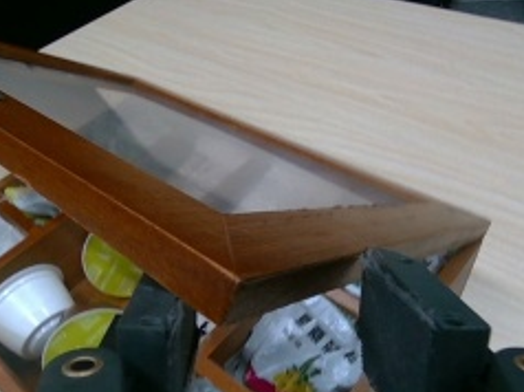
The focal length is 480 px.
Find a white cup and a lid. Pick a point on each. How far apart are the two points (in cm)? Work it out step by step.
White cup: at (23, 313), depth ≈ 24.4 cm
Lid: at (119, 168), depth ≈ 10.7 cm
Gap in the image plane ≈ 9.7 cm
Depth gap = 24.4 - 10.7 = 13.7 cm
Straight-line distance = sqrt(gap in the image plane^2 + depth gap^2) = sqrt(9.7^2 + 13.7^2) = 16.8 cm
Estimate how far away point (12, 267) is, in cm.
26.1
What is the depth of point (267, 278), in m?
0.08
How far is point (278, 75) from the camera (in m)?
0.44
